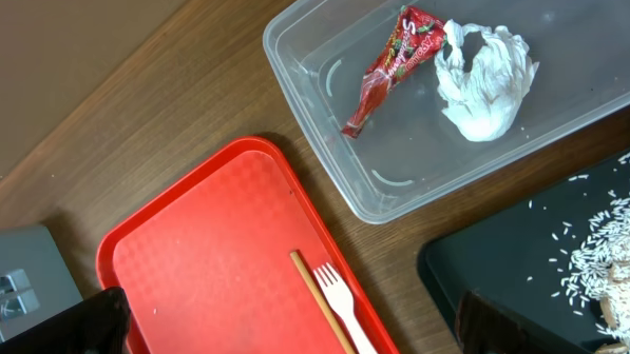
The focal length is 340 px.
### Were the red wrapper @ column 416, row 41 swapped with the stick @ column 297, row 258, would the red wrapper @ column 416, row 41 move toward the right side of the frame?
no

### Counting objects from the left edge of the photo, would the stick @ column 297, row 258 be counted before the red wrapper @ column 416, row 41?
yes

